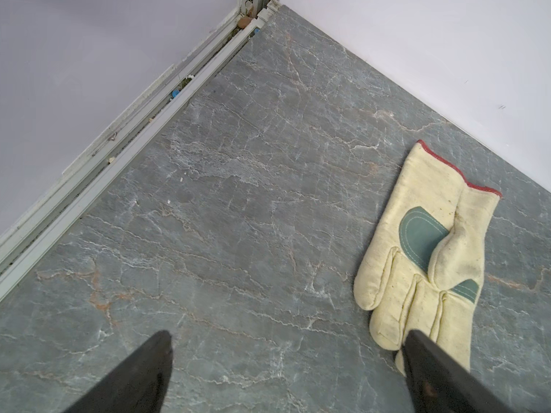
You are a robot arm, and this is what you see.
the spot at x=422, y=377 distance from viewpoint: 8cm
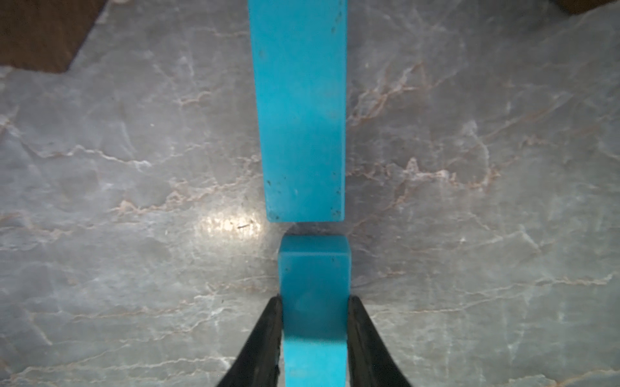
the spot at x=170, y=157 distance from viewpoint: 9cm
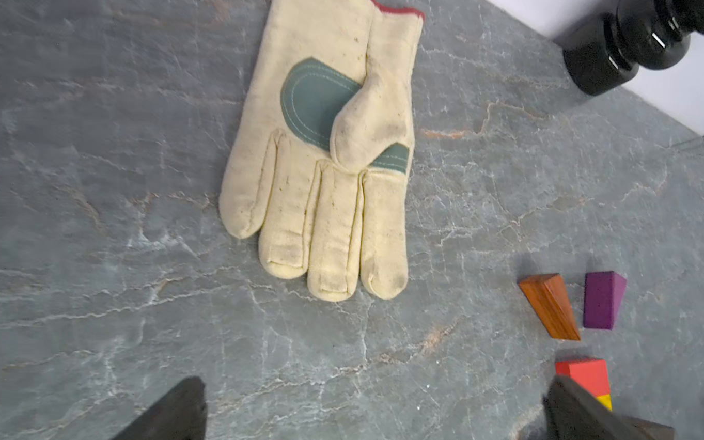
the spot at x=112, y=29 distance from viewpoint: 22cm
